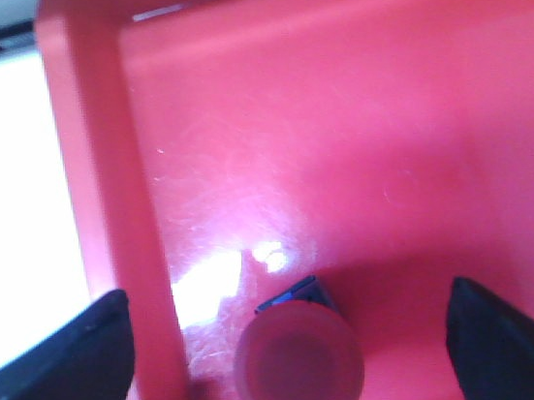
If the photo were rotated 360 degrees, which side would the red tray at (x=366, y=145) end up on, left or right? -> Right.
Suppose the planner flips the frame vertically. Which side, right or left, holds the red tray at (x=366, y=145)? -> Right.
